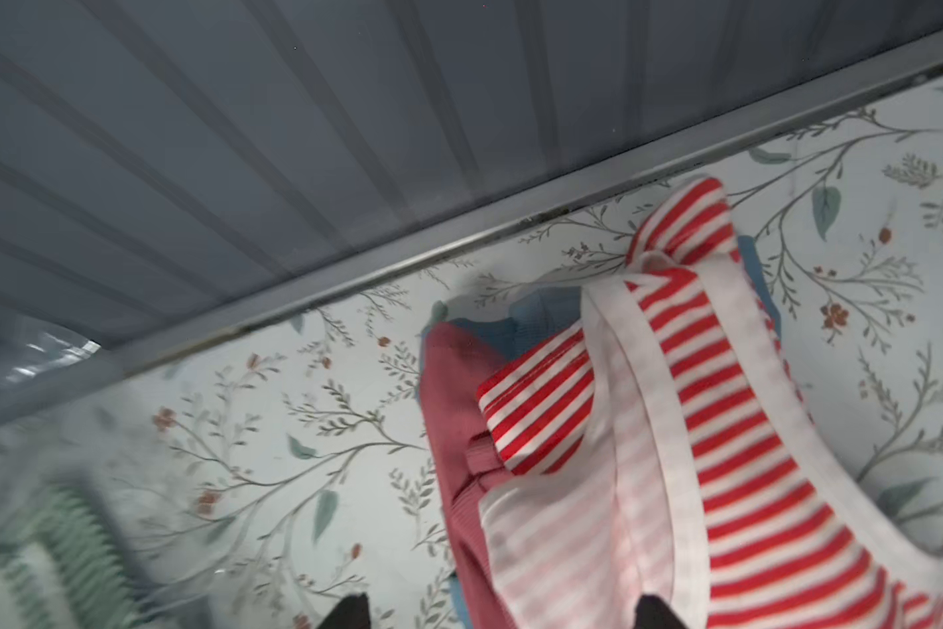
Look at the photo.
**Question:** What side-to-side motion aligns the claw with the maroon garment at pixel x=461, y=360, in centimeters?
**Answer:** left by 2.5cm

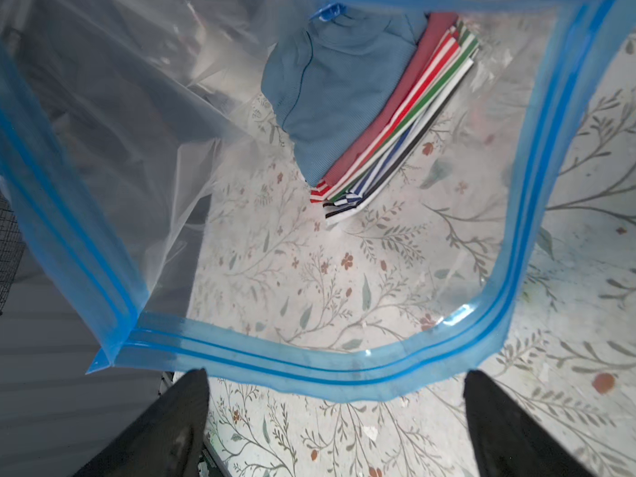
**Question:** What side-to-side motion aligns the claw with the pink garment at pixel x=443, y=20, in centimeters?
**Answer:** right by 8.2cm

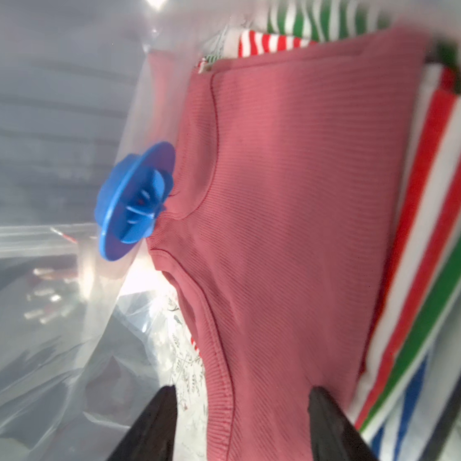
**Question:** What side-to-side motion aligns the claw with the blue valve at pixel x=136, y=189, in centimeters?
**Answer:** left by 4.1cm

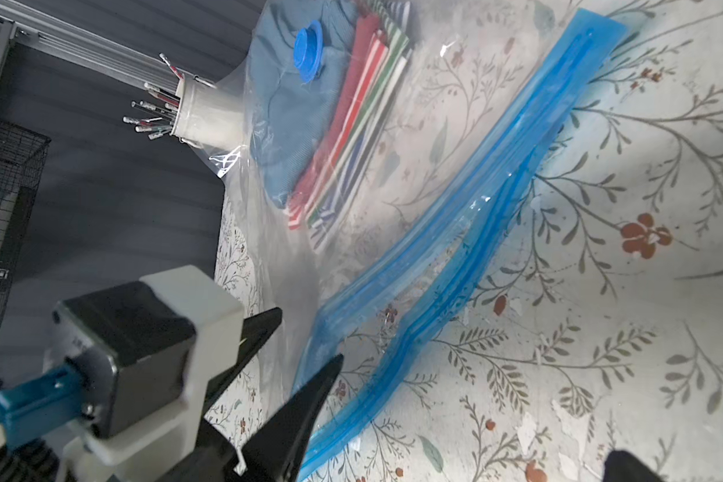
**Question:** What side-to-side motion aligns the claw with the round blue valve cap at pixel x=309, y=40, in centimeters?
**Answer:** left by 9.5cm

